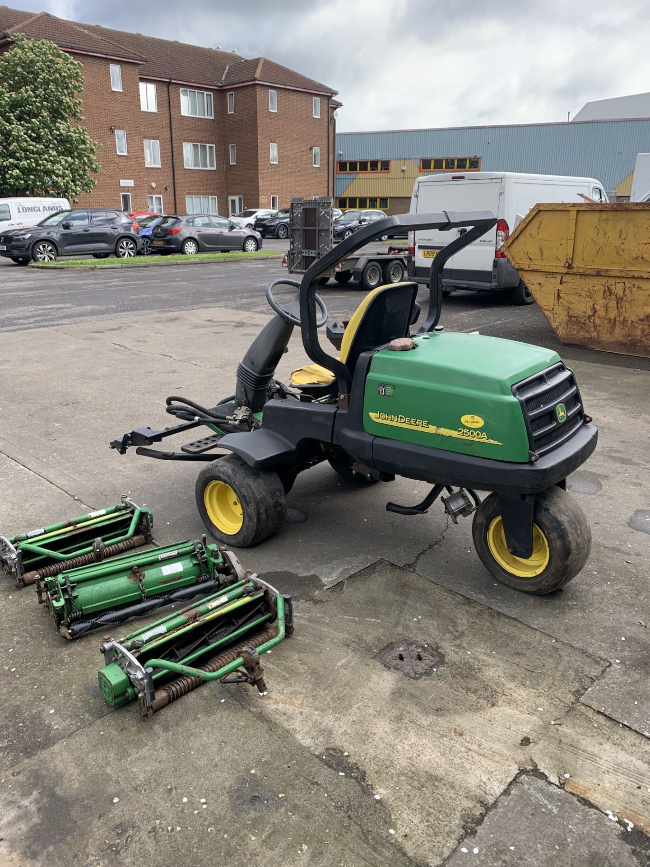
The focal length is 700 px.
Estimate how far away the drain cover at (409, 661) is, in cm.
316.2
